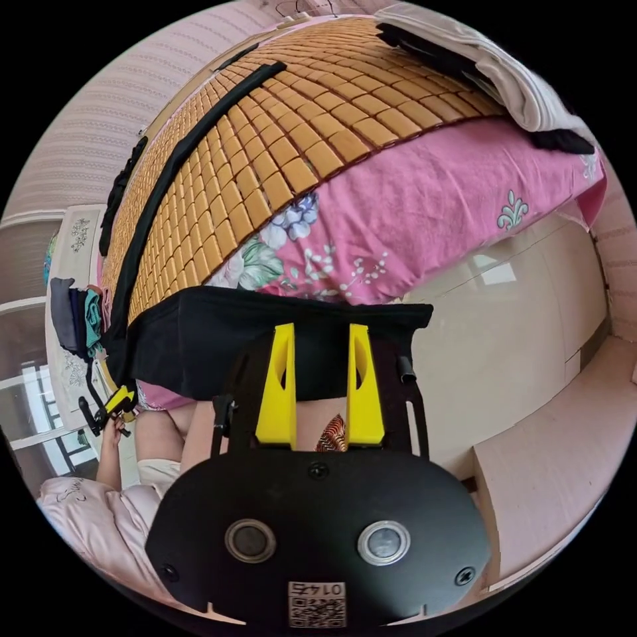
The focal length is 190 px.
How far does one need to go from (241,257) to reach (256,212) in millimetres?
44

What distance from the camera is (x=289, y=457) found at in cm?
4.6

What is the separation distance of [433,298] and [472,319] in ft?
0.550

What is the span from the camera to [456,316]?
21.58 inches

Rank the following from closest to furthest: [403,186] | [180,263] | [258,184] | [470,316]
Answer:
[403,186], [258,184], [180,263], [470,316]

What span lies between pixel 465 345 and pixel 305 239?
69.6 centimetres

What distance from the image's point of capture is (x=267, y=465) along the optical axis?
1.73 inches

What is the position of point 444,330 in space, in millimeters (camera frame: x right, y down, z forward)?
(456, 24, 569)

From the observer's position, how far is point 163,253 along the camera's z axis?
23.1 cm

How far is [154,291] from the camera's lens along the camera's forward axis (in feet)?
0.831

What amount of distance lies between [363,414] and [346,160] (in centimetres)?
16.9

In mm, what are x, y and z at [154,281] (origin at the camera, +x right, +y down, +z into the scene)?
(-291, -76, 253)

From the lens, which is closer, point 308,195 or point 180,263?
point 308,195

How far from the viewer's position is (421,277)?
0.147 m

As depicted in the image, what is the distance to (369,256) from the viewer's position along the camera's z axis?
13.1cm

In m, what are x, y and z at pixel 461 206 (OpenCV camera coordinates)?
(0.108, -0.087, 0.097)

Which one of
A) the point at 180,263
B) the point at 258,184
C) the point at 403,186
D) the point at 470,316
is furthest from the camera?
the point at 470,316

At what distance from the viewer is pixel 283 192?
135 mm

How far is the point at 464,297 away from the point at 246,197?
0.703m

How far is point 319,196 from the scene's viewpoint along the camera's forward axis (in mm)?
129

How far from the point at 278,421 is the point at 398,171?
0.558 ft

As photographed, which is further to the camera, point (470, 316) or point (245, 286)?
point (470, 316)
